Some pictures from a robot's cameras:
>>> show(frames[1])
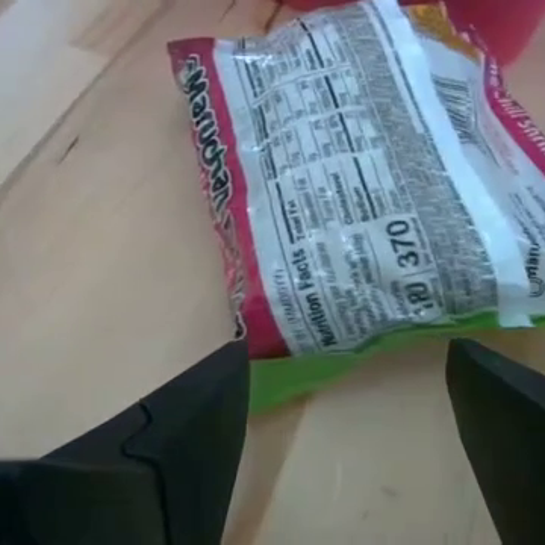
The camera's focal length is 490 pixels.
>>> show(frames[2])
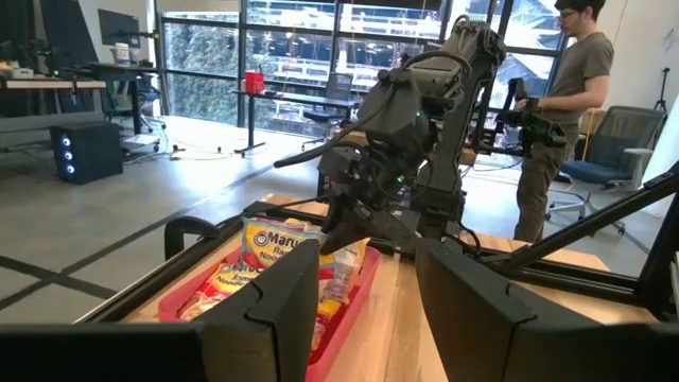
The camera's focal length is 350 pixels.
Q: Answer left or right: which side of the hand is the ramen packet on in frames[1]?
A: Right
